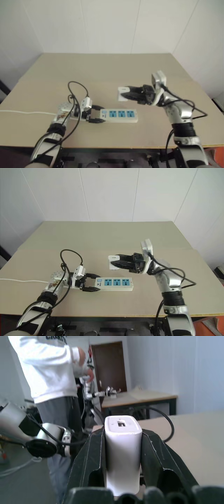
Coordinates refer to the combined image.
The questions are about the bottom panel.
[request] Which would the camera see as farther away: the surface at <99, 446> or the surface at <59, 417>?
[reply] That's the surface at <59, 417>.
[request] Tell me the distance between the surface at <116, 481> and the surface at <59, 417>. Measure in millimetres. A rough figure will do.
[reply] Somewhere around 917 mm.
[request] Work out how far the white charger near <123, 451> is from the camera's viewpoint. Measure in millimetres. A rough figure will do.
[reply] Somewhere near 83 mm.
[request] Depth check: is the surface at <113, 481> in front of the surface at <111, 499> from the camera's point of view?
[reply] Nope
[request] Of the two, the surface at <34, 425> and the surface at <61, 372>, which one is farther back?
[reply] The surface at <61, 372> lies farther out.
